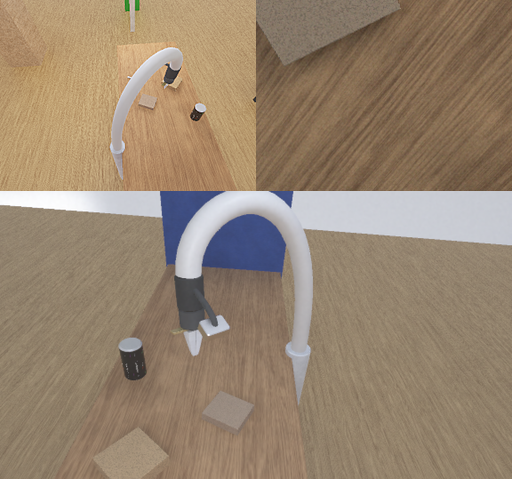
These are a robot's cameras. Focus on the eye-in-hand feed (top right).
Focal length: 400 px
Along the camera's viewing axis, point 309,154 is 0.359 metres out.
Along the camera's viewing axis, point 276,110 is 0.344 metres out.
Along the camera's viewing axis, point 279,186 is 0.371 metres out.
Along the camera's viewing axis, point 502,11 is 0.314 metres out.
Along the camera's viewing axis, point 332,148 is 0.357 metres out.
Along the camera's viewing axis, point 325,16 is 0.289 metres out.
